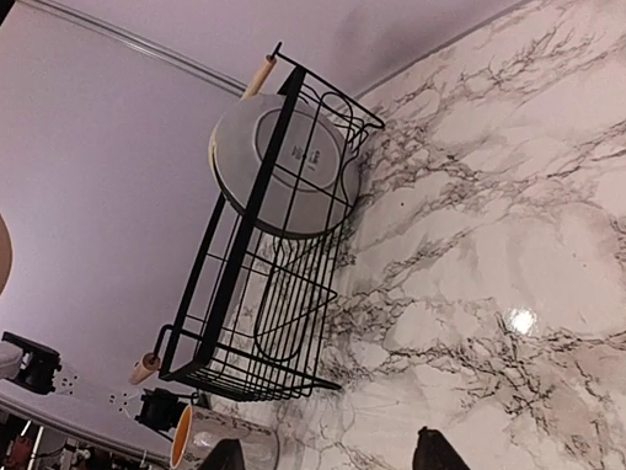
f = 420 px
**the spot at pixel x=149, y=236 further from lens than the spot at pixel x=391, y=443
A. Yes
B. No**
A

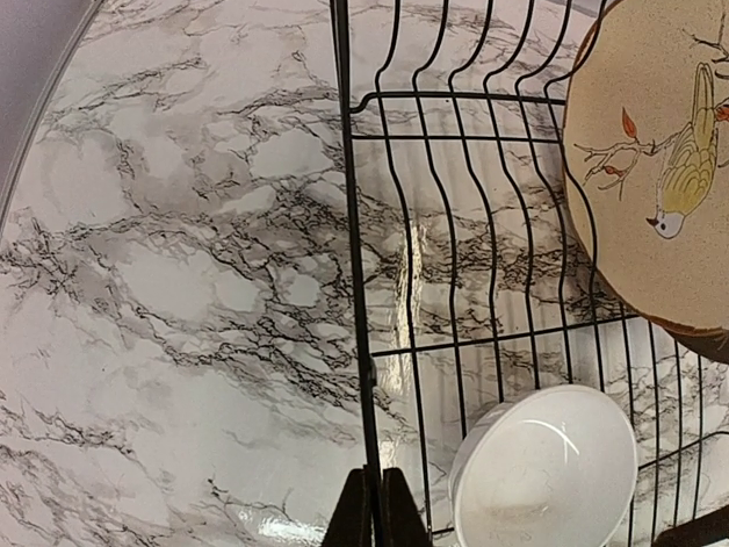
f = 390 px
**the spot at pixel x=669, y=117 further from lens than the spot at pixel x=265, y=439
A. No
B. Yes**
A

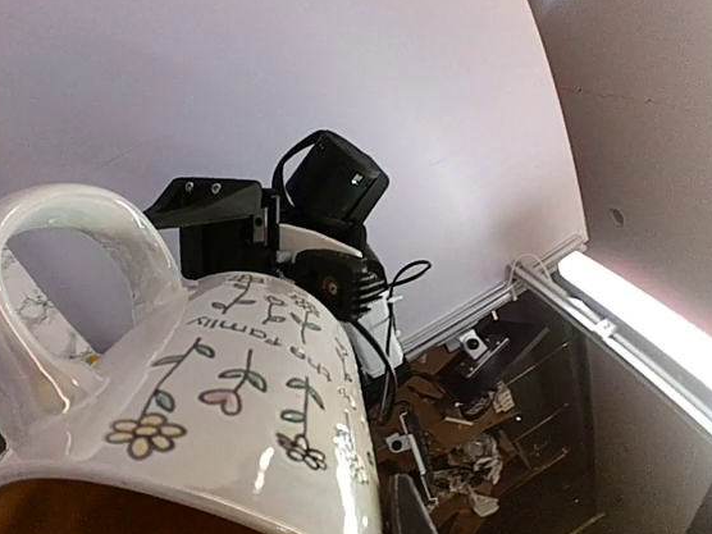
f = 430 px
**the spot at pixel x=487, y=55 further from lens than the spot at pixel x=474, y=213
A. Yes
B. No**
B

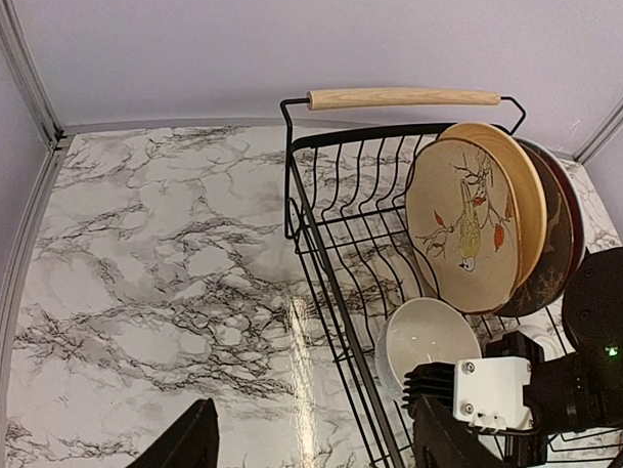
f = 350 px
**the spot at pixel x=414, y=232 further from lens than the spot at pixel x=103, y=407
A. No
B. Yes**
B

